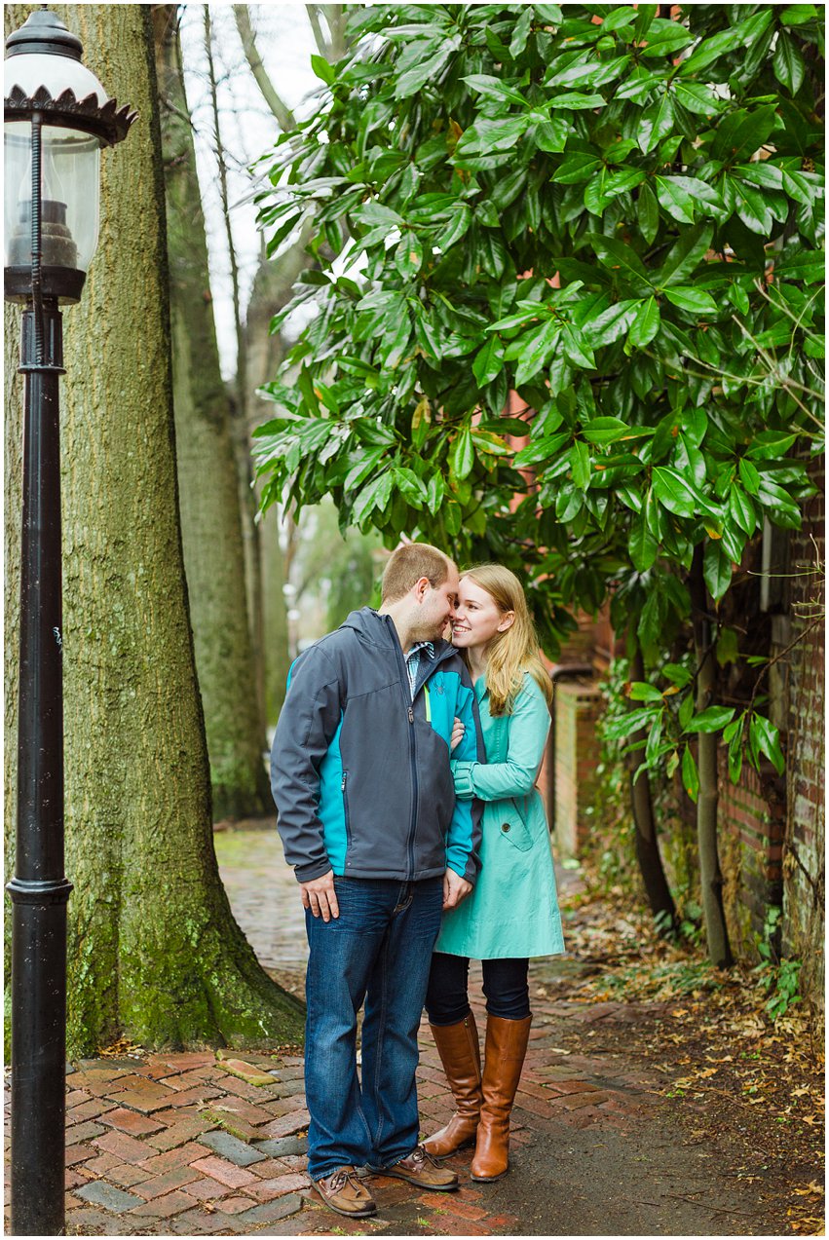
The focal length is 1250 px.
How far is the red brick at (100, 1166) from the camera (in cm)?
387.9
